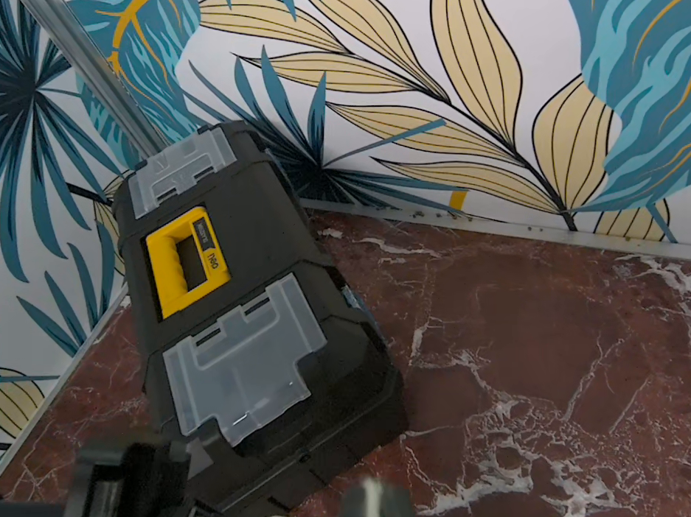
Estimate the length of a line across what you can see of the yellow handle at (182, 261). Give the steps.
True size ≈ 7.4 cm
Edges: (152, 273), (219, 248)
Apparent size = √((219 - 152)² + (273 - 248)²) = 72 px
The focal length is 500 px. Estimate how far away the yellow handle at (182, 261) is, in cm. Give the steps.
Depth = focal length · true size / apparent size = 500 · 7.4 / 72 = 51.4 cm
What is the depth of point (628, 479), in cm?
44.9
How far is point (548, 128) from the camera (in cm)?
54.7
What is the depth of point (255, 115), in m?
0.71
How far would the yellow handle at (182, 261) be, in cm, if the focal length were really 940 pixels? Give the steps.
Depth = focal length · true size / apparent size = 940 · 7.4 / 72 = 96.6 cm
